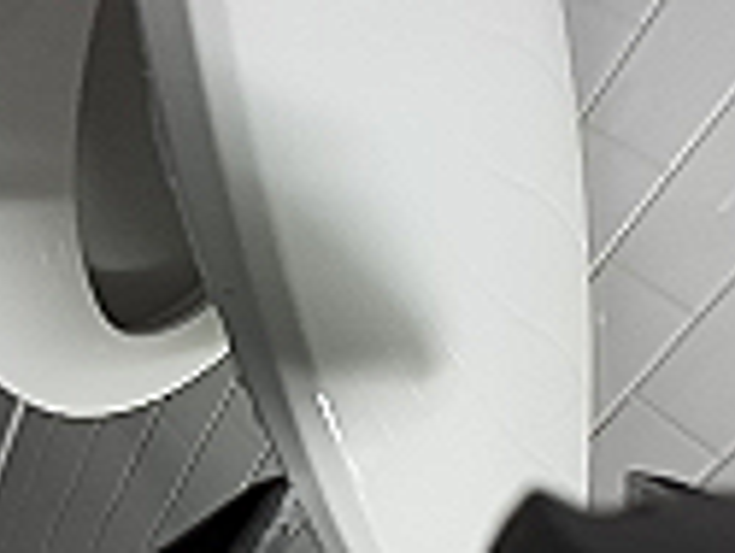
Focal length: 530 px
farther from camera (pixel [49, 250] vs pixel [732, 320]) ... pixel [732, 320]
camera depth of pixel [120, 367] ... 330 mm
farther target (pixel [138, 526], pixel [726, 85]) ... pixel [138, 526]
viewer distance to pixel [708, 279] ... 396 mm
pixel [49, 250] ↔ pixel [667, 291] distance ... 417 mm
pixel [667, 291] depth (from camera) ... 409 mm
